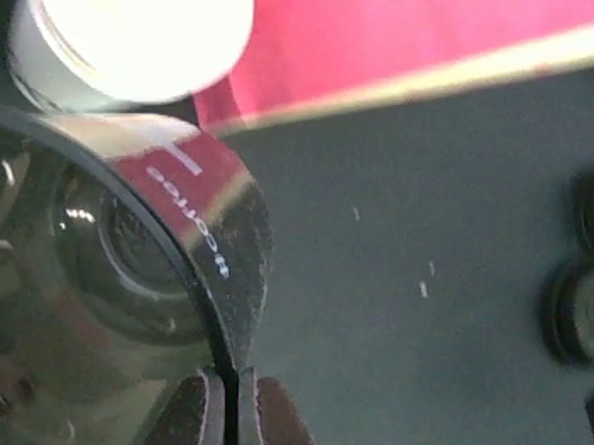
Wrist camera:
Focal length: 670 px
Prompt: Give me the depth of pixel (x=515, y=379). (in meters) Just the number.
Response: 0.541

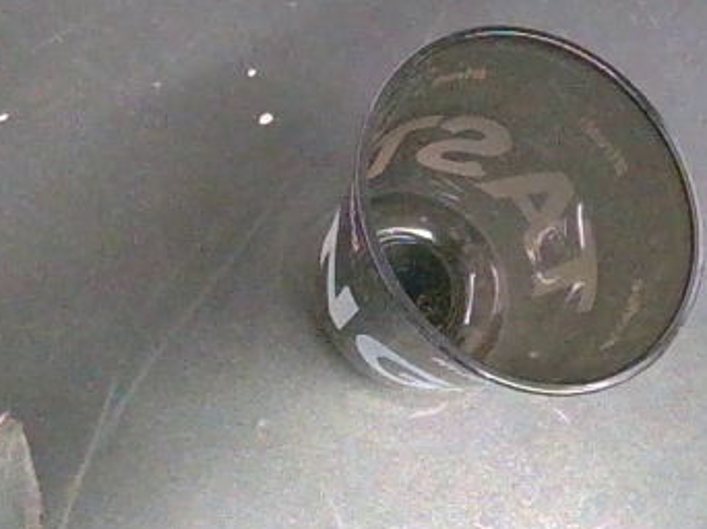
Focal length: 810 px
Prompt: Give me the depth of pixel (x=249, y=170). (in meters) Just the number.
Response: 0.263

